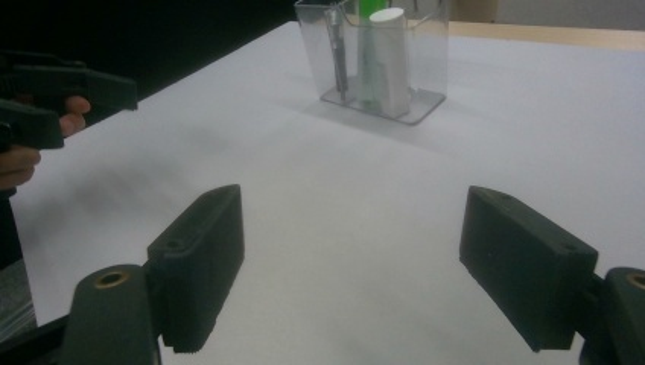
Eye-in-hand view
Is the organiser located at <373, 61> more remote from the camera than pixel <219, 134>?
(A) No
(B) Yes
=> A
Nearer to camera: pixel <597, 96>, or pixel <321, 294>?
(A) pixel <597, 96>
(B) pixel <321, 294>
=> B
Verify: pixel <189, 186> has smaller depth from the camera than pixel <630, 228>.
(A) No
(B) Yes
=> A
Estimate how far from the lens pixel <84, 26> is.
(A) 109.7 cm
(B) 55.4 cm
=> B
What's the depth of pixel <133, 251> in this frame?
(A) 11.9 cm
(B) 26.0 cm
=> B
